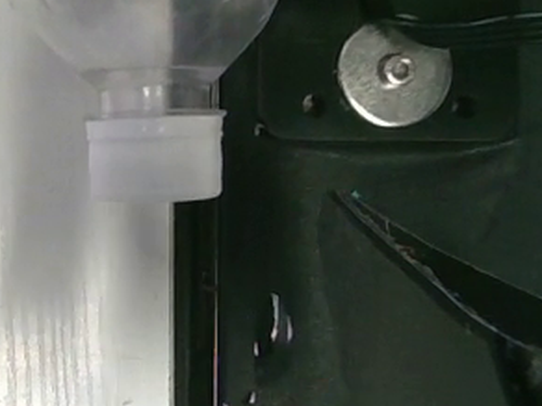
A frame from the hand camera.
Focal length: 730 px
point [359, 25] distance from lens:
19.3 centimeters.
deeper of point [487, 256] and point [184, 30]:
Point [487, 256].
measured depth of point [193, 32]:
14.6 centimeters.
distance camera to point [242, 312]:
20.7 centimeters.
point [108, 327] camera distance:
20.1 centimeters.
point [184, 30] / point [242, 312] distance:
9.0 centimeters.
